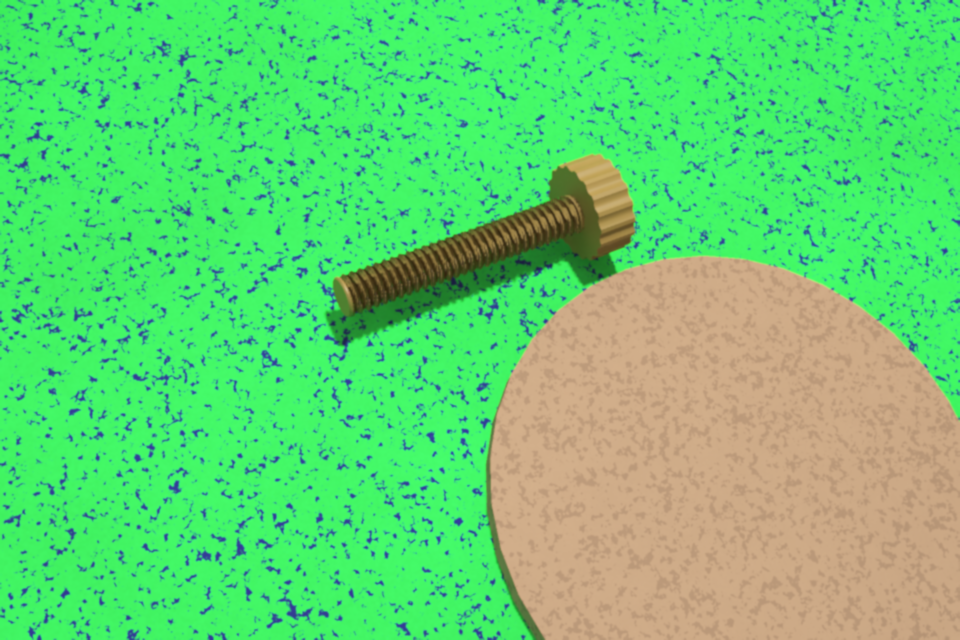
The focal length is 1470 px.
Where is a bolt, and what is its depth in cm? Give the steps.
Pixel: (569, 216)
Edge pixels: (335, 298), (628, 193)
Size in pixels = √((628 − 335)² + (298 − 193)²) = 311 px
Actual size ≈ 5.9 cm
Depth = focal length × actual size ÷ size in pixels = 1470 × 5.9 ÷ 311 = 27.9 cm
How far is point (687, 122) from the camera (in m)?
0.31
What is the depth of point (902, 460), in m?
0.28
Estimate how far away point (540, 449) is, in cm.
26.7
